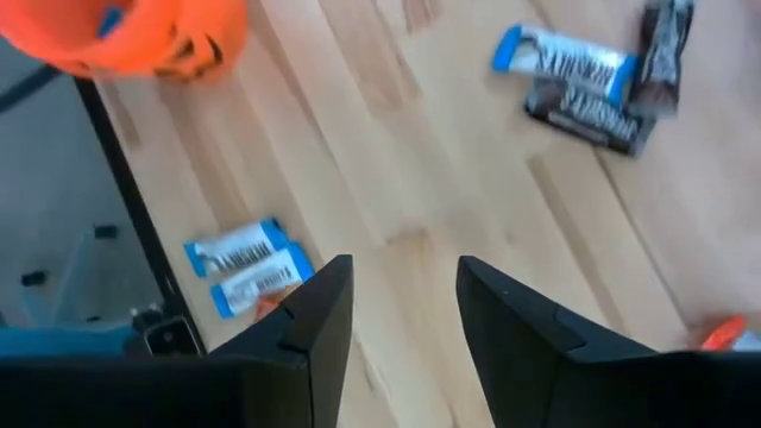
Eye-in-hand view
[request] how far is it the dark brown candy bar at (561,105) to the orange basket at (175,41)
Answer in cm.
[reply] 26.6
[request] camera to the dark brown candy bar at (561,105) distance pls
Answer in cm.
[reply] 26.6
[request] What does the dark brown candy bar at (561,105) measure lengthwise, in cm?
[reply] 8.2
